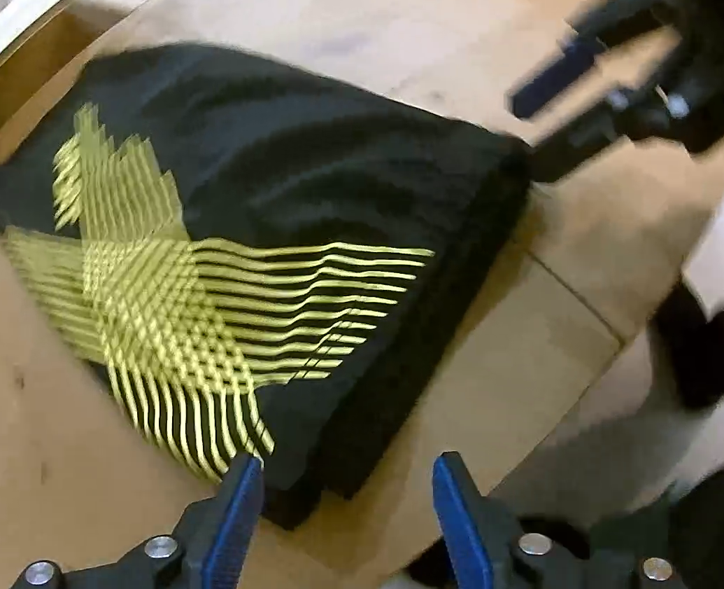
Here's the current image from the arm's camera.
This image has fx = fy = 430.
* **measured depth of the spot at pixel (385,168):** 21 cm
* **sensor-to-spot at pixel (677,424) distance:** 47 cm
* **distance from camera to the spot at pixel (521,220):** 20 cm
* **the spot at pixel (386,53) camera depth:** 28 cm
